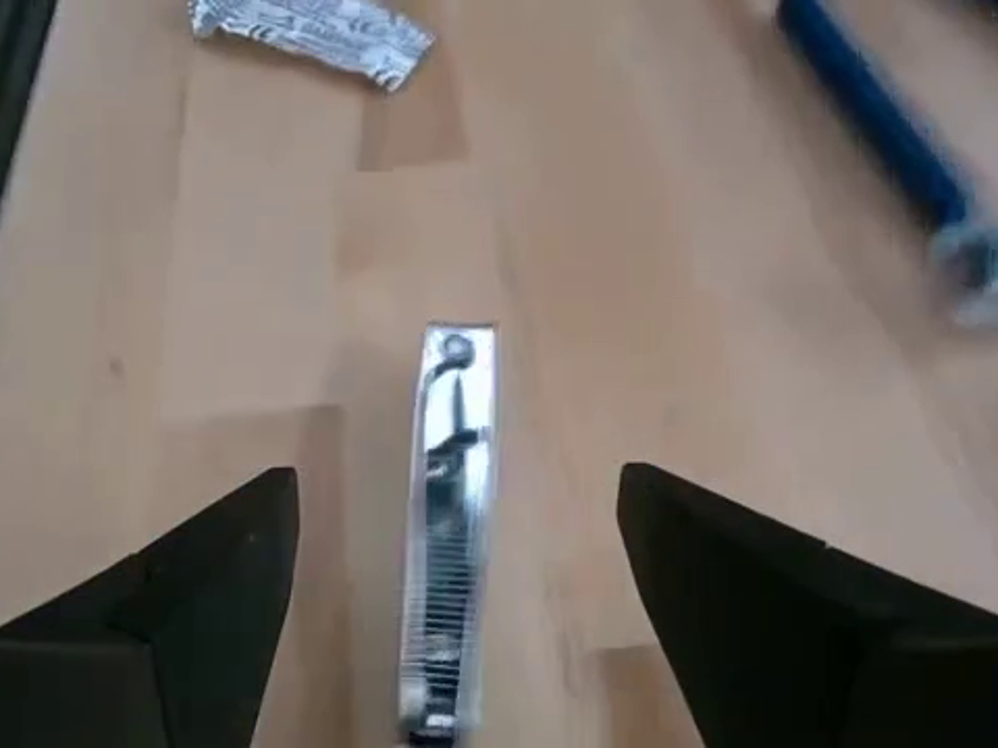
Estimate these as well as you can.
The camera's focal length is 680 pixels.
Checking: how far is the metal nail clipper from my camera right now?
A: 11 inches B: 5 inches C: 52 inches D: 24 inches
B
